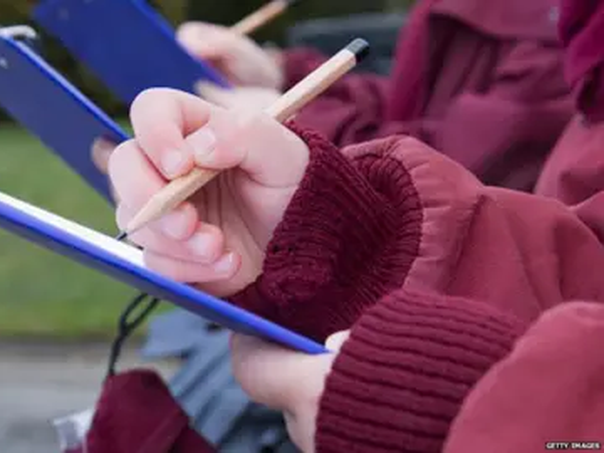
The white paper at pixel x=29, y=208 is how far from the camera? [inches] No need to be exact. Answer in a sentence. In this image, the depth of the white paper at pixel x=29, y=208 is roughly 27 in.
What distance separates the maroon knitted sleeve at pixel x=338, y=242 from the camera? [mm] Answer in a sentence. Measured from the camera, the maroon knitted sleeve at pixel x=338, y=242 is 764 mm away.
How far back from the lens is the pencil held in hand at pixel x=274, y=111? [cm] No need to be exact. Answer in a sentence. The pencil held in hand at pixel x=274, y=111 appears at a camera distance of 74 cm.
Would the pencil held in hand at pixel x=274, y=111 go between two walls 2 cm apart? Yes.
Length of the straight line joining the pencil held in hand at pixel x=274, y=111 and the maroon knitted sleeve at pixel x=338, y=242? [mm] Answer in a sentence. In the real scene, the pencil held in hand at pixel x=274, y=111 and the maroon knitted sleeve at pixel x=338, y=242 are separated by 62 mm, point to point.
